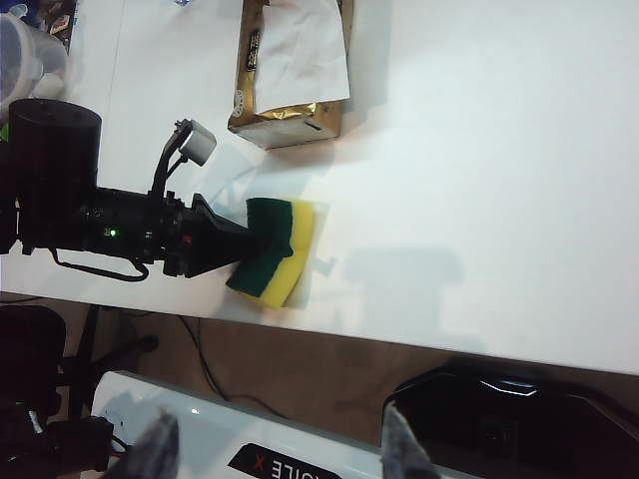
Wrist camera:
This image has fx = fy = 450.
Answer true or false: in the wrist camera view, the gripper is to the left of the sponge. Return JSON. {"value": "false"}
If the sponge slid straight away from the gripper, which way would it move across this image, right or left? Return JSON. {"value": "left"}
